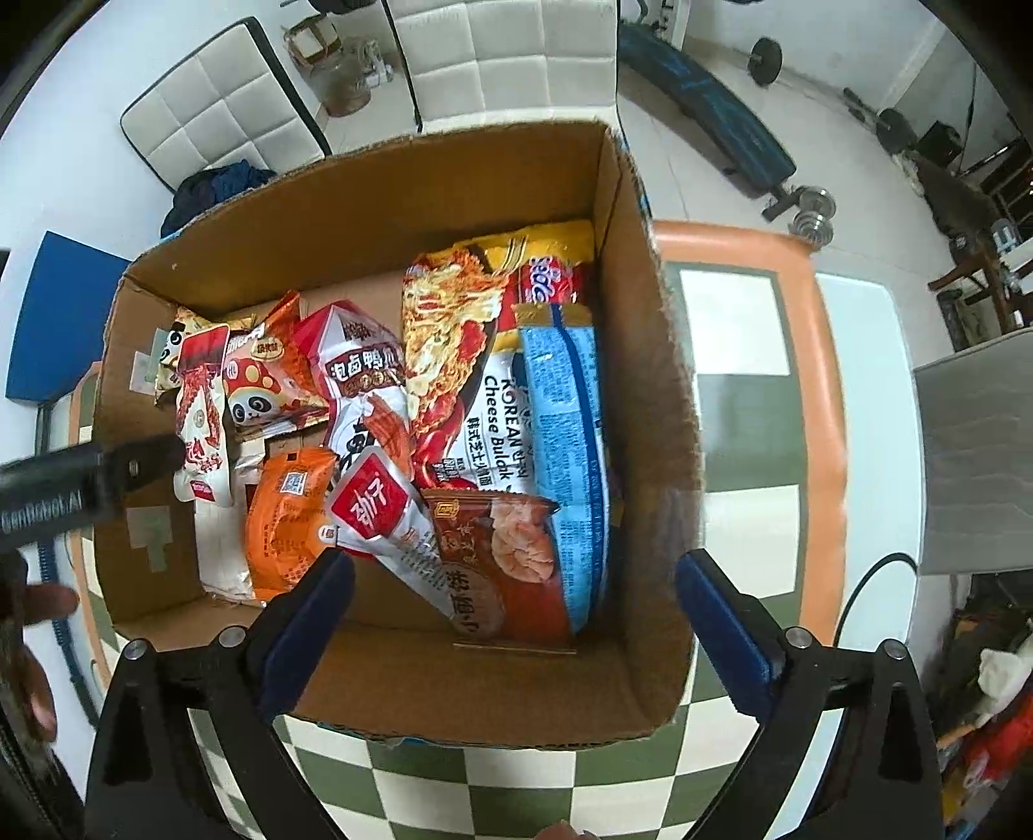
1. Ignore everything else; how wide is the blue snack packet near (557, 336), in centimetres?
For the blue snack packet near (557, 336), the width is 3.1 cm.
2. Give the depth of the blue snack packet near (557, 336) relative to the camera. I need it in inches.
The camera sees the blue snack packet near (557, 336) at a depth of 6.4 in.
